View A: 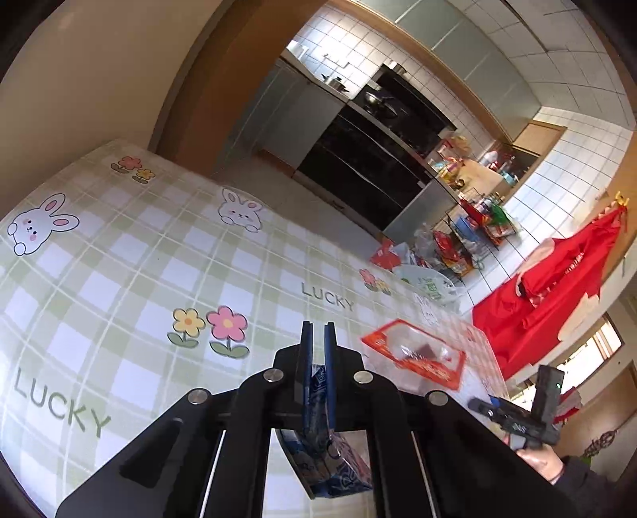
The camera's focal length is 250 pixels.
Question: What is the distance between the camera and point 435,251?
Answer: Approximately 1.56m

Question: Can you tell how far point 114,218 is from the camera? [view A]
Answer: Approximately 0.20m

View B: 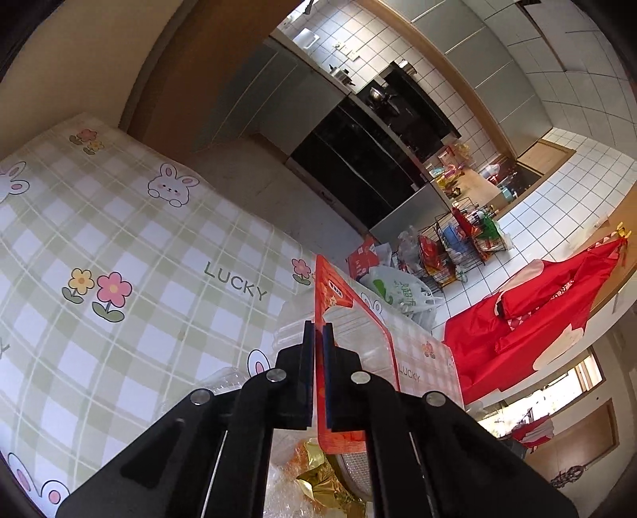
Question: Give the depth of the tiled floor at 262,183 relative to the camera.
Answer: Approximately 1.48m

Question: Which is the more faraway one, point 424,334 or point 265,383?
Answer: Point 424,334

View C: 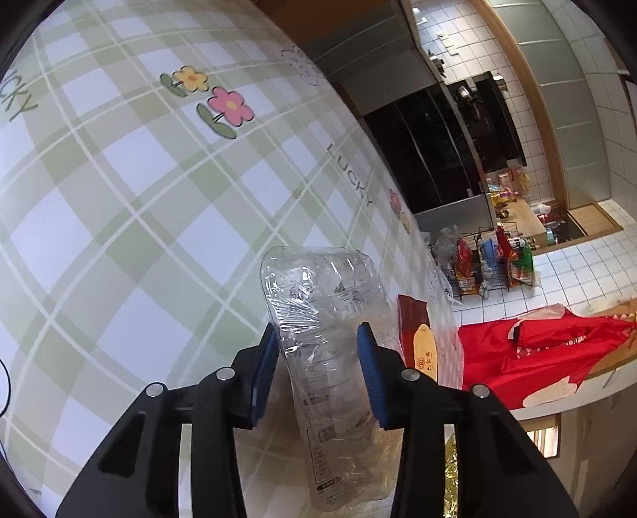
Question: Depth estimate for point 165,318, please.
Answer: Approximately 0.10m

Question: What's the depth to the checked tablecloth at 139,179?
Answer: Approximately 0.09m

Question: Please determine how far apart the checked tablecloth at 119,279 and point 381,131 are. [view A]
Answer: Approximately 1.90m

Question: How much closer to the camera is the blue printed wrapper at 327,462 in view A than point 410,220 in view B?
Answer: 1.81m

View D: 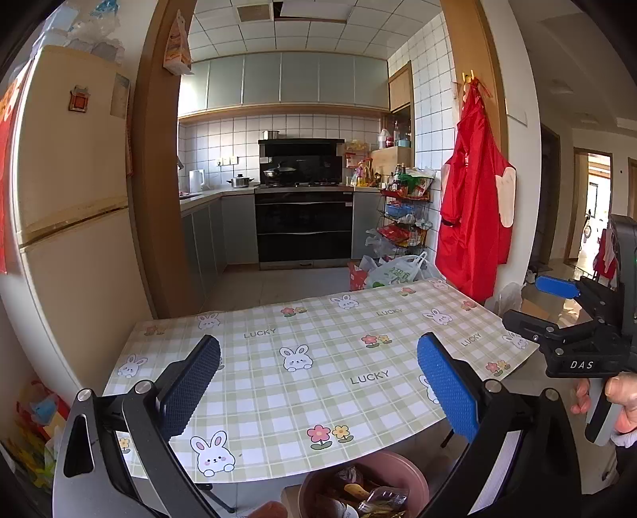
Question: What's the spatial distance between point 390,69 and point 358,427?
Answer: Approximately 2.95m

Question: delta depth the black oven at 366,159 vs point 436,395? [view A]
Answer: Approximately 1.70m

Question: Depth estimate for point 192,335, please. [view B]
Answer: Approximately 0.23m

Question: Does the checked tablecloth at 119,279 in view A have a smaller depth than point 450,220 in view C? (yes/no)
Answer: Yes

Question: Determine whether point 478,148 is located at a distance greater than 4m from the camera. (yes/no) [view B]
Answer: No

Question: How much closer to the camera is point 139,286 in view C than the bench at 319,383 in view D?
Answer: 0.41m

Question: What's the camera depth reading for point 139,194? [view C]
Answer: Approximately 0.09m

